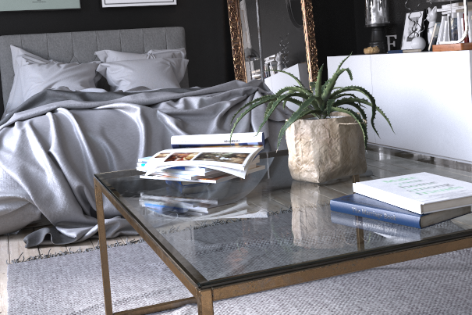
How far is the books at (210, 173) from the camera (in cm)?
224.9
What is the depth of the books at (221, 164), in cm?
228.8
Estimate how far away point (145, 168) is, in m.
2.264
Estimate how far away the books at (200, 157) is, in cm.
222.5
